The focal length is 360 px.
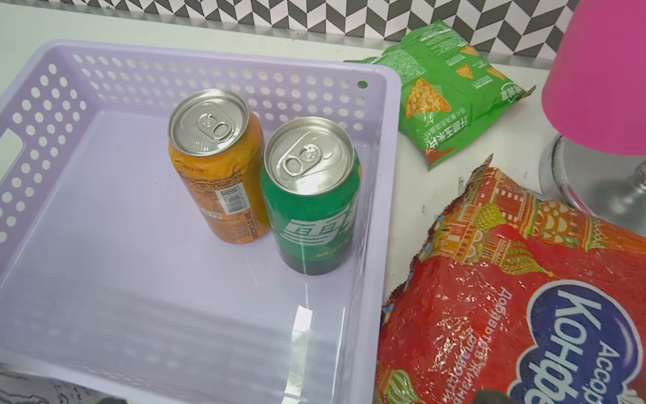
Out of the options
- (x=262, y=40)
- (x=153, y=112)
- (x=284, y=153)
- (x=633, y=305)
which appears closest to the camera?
(x=284, y=153)

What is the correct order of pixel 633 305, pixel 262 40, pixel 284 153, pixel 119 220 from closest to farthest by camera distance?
pixel 284 153 < pixel 633 305 < pixel 119 220 < pixel 262 40

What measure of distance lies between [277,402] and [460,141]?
270 mm

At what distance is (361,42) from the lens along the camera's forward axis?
44.6 cm

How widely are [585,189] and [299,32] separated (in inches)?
13.21

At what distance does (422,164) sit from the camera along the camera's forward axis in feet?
1.172

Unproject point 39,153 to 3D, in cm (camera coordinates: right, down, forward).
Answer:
(-28.8, -4.6, 32.6)

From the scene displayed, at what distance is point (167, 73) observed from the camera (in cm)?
31.8

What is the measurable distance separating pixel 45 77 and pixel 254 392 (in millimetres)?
344

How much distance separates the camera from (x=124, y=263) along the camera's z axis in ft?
0.967

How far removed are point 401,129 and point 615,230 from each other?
0.577 ft

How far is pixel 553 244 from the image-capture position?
270 mm

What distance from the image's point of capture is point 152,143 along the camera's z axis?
35.8 cm

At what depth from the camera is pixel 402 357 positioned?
24.5 centimetres

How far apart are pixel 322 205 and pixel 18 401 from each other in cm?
19.7

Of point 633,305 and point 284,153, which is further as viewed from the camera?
point 633,305

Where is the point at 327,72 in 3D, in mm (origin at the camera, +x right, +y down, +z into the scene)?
(3, -101, 299)

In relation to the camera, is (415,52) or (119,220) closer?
(119,220)

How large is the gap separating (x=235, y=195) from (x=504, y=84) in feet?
0.963

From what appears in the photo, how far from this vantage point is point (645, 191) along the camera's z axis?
0.321m

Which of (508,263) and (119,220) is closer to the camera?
(508,263)

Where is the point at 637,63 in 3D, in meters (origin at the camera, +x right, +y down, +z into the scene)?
(0.148, -0.062, 0.190)

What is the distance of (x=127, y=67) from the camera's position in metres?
0.318
